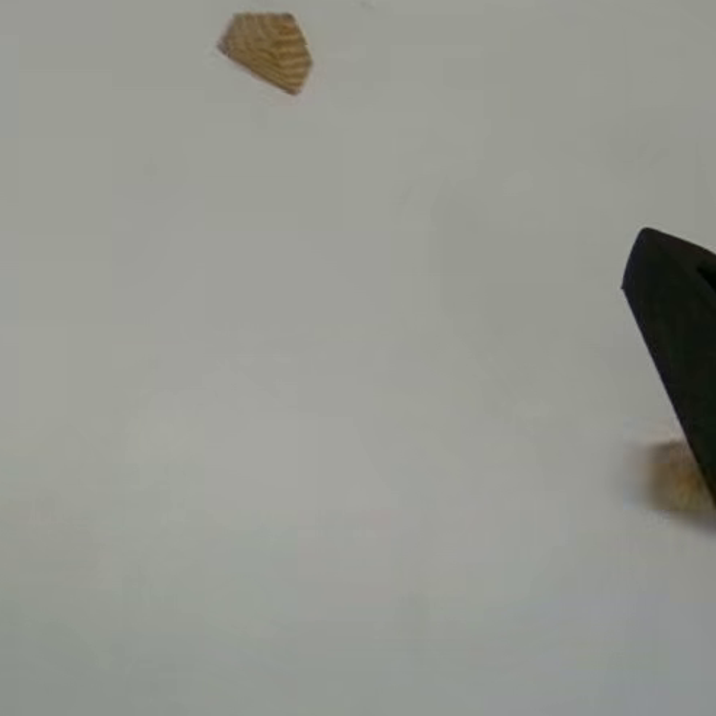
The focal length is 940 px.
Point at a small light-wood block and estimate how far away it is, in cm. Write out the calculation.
Location: (266, 44)
Edges: (230, 22), (312, 66)
Size in the image = sqrt((312 - 230)**2 + (66 - 22)**2) = 93 px
True size ~ 4.8 cm
Distance from the camera = focal length * true size / size in the image = 940 * 4.8 / 93 = 48.5 cm
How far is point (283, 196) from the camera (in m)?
0.469
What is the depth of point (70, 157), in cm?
44.2
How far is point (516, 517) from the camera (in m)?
0.461
